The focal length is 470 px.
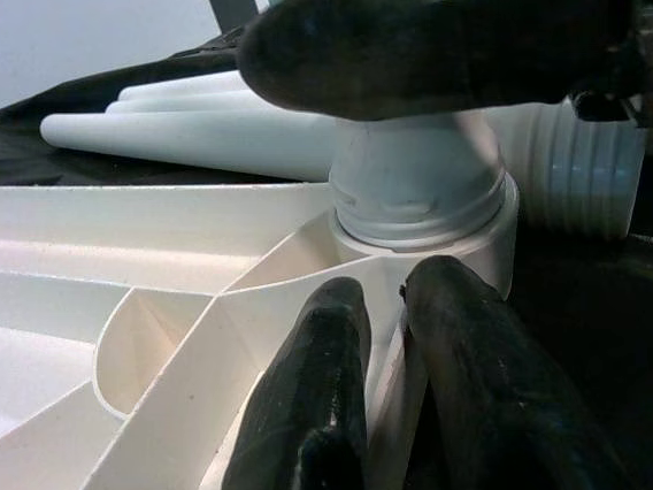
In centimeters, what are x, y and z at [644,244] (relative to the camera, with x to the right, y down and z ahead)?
(9.3, 0.0, 13.3)

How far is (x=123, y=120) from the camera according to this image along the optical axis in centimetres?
30.2

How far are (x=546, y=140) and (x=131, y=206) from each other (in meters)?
0.167

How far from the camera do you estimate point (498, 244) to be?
11.5cm

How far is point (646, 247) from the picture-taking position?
132 mm

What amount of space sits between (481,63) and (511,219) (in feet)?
0.195

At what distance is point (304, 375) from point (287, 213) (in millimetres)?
107

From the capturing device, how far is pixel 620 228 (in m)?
0.128

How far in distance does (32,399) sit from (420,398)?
5.54 inches

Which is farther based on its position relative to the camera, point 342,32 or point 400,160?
point 400,160

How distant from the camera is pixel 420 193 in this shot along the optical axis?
10.8 centimetres

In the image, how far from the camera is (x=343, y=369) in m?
0.067

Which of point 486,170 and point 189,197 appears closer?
point 486,170

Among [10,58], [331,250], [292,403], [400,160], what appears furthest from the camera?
[10,58]

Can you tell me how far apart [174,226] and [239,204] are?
1.68 inches

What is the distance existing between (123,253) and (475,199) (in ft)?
0.567

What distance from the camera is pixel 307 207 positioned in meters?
0.161

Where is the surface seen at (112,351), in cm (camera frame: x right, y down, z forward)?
(-5.4, 2.7, 12.1)

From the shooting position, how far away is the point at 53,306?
0.549ft

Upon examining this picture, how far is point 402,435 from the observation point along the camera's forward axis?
9.0 centimetres

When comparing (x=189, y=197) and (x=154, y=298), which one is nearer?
(x=154, y=298)

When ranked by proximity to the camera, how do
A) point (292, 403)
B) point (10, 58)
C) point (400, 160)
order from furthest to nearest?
point (10, 58) → point (400, 160) → point (292, 403)

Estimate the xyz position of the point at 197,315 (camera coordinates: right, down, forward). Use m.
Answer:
(-0.035, 0.019, 0.131)
